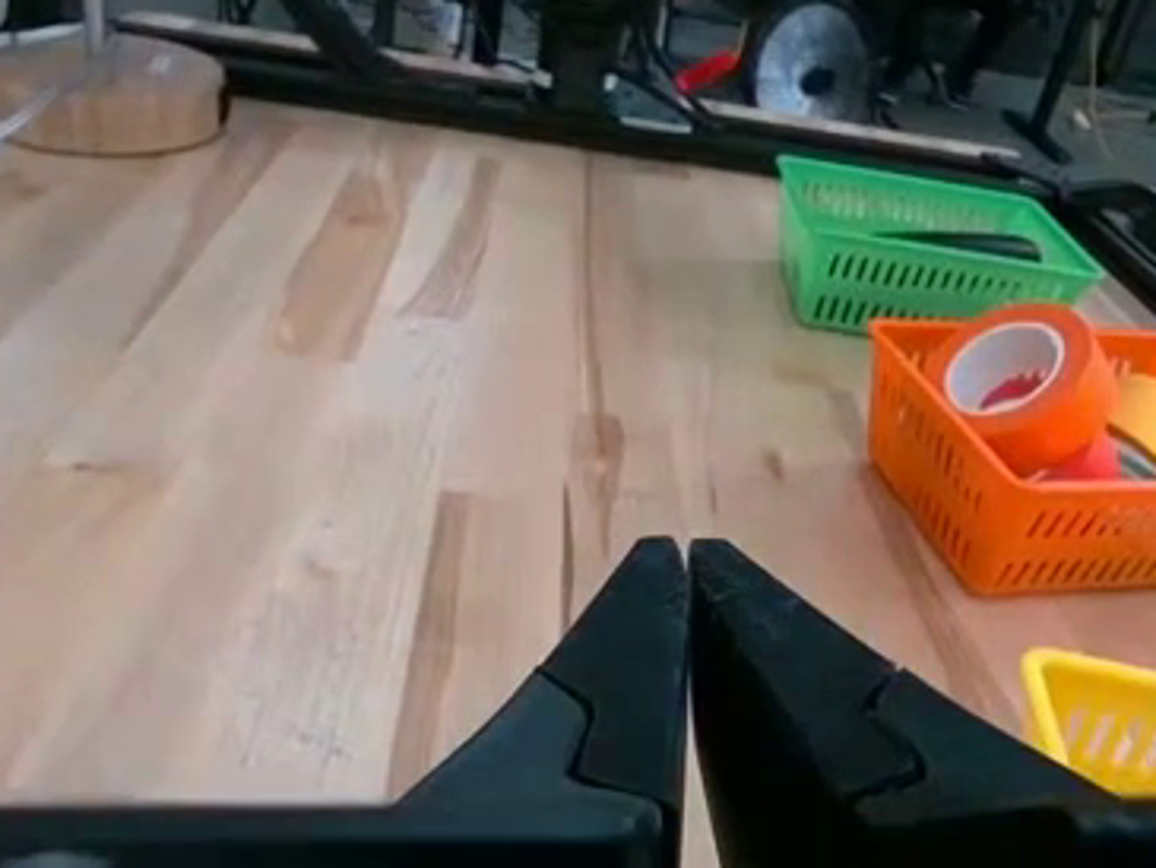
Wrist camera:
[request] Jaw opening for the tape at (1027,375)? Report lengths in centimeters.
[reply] It's about 5.2cm across.
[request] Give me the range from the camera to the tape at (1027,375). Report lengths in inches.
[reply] Maybe 14.6in.
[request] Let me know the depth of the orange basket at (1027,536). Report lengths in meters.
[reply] The camera is 0.339m from the orange basket at (1027,536).
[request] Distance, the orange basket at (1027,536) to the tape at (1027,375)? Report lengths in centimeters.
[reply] ~6.4cm
